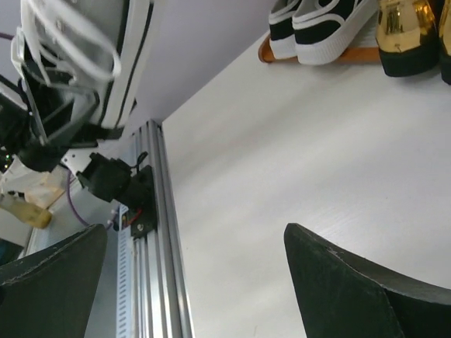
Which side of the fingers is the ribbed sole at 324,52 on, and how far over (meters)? right 0.197
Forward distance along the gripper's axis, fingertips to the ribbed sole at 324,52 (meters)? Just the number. 0.390
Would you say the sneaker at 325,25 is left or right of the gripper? right
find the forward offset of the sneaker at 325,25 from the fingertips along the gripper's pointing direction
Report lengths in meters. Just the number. 0.402
